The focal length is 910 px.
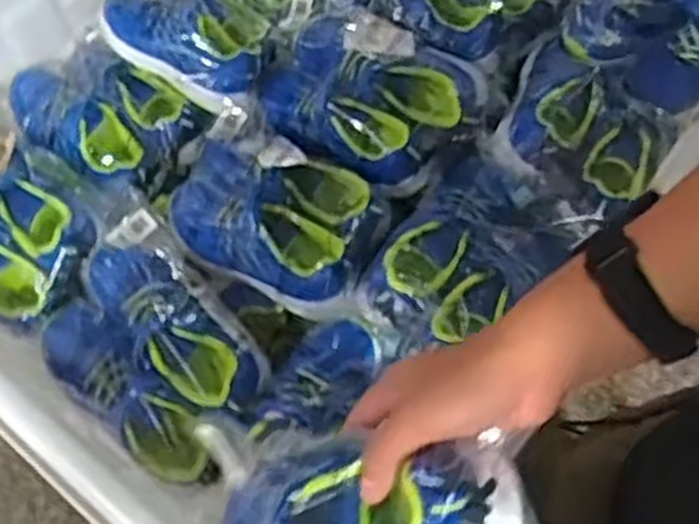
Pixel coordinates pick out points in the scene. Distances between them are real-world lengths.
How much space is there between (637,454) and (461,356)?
0.144m

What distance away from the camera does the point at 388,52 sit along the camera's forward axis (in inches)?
38.21

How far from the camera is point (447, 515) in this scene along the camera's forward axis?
1.616ft

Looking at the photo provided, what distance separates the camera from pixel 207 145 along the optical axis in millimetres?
995

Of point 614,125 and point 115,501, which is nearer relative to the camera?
point 115,501

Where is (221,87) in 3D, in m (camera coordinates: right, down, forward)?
(-0.144, -0.197, 1.002)

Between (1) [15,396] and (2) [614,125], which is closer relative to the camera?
(1) [15,396]

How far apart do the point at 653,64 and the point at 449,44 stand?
230 mm

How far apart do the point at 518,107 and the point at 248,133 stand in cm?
29.8

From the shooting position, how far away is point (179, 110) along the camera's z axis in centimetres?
101.7

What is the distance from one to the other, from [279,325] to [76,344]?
0.207 m

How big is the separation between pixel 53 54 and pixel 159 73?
0.514 feet

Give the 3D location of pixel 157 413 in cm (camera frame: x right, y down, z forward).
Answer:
(-18.0, 14.1, 86.1)

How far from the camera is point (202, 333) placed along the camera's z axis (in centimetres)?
87.4

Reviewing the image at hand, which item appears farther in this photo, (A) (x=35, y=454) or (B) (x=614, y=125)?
(B) (x=614, y=125)

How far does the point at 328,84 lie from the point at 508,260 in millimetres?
271

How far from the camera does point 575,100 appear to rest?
972mm

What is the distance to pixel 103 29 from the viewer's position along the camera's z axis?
3.377 feet

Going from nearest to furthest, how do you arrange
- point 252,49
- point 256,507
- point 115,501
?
point 256,507, point 115,501, point 252,49

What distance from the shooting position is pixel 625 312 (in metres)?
0.480

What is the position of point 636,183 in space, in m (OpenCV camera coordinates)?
(0.301, -0.084, 0.964)

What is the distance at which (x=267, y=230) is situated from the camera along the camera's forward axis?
0.901 m

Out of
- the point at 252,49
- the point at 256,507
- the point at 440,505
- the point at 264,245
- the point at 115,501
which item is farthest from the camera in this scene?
the point at 252,49
